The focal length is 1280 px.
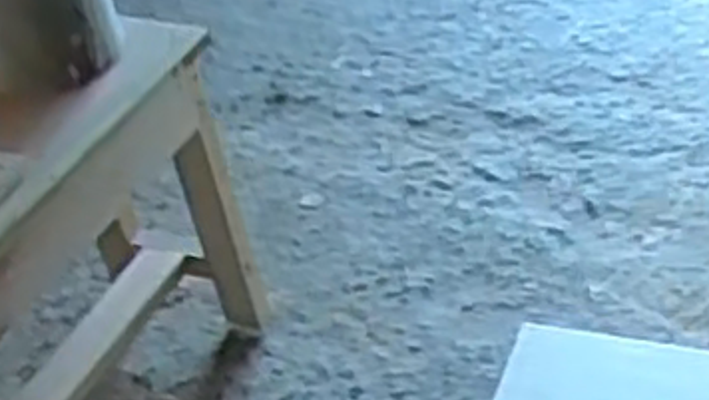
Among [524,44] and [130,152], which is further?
[524,44]

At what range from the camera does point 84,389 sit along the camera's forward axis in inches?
71.70

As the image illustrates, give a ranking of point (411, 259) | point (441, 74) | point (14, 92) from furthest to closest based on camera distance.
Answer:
point (441, 74) → point (411, 259) → point (14, 92)

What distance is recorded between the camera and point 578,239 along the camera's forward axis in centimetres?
204.9

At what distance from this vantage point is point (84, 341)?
1800 millimetres

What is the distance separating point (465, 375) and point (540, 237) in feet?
1.10

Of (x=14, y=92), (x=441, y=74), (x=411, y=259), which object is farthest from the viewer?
(x=441, y=74)

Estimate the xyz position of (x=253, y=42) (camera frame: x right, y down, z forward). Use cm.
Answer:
(-19.7, -31.6, 263.6)

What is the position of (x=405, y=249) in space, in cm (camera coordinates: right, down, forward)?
(8.3, 8.0, 207.3)

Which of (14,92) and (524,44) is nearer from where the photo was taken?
(14,92)

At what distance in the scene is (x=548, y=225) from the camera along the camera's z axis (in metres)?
2.09

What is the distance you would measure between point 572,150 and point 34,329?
0.93 metres

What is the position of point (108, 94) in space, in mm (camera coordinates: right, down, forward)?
(-281, -122, 1545)

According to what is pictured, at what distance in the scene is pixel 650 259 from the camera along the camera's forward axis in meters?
1.98

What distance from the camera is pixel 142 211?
2024 mm

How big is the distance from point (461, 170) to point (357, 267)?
0.29 m

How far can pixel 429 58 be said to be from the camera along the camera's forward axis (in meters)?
2.57

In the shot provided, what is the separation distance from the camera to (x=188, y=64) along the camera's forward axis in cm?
167.7

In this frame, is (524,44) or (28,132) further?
(524,44)

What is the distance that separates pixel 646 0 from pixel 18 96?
57.08 inches

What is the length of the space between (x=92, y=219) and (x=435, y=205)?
21.66 inches

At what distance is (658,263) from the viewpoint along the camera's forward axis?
77.48 inches

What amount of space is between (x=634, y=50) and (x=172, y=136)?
1093 mm
